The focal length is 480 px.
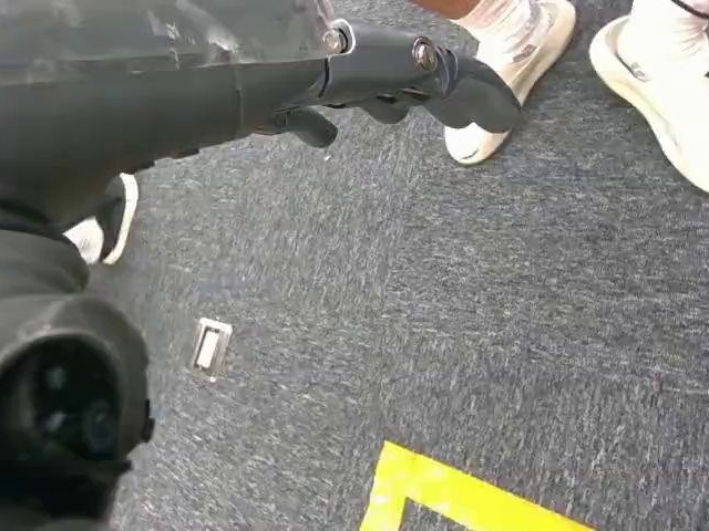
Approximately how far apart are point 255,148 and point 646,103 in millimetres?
828

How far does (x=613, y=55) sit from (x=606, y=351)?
388 millimetres

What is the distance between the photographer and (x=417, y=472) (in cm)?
65.5

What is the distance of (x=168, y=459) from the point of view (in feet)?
3.295

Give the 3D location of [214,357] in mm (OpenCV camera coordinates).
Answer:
(-285, 191, 1009)

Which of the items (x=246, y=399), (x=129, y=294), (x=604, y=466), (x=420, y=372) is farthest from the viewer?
(x=129, y=294)

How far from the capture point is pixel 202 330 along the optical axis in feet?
3.483

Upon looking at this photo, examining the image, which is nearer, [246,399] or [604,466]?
[604,466]

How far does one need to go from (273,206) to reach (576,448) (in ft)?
2.445

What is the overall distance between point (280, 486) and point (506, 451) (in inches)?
15.85

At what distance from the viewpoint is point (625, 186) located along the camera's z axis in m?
0.590

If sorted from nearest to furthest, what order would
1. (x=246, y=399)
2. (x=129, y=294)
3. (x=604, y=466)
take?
(x=604, y=466)
(x=246, y=399)
(x=129, y=294)

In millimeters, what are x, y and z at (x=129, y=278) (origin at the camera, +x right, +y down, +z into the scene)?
(-598, 34, 1334)

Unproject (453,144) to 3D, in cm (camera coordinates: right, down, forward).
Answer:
(16.1, -19.7, 75.8)

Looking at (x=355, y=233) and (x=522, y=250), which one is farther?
(x=355, y=233)

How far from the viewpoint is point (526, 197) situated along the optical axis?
0.675 meters

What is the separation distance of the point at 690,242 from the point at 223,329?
0.849 metres

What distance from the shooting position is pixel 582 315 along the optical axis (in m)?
0.578

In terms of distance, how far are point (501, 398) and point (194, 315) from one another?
0.736 meters

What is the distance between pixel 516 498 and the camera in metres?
0.565

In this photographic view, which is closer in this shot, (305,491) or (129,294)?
(305,491)

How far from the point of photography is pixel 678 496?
0.463 m

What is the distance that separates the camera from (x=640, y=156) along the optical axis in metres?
0.589
